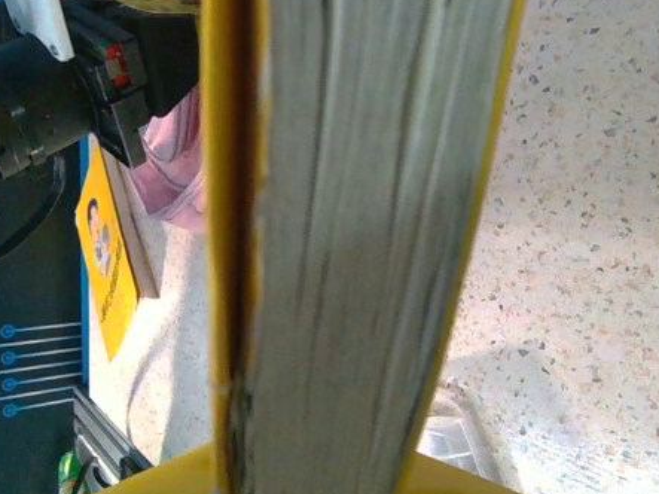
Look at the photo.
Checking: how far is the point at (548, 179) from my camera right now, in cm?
From the lens, the point at (548, 179) is about 24.0 cm away.

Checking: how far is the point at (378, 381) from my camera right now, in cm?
From the lens, the point at (378, 381) is about 5.0 cm away.

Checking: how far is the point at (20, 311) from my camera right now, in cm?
From the lens, the point at (20, 311) is about 75.7 cm away.

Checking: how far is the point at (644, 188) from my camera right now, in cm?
From the lens, the point at (644, 188) is about 21.1 cm away.

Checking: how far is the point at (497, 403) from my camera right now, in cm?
From the lens, the point at (497, 403) is about 26.2 cm away.

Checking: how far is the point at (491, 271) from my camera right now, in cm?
From the lens, the point at (491, 271) is about 26.3 cm away.

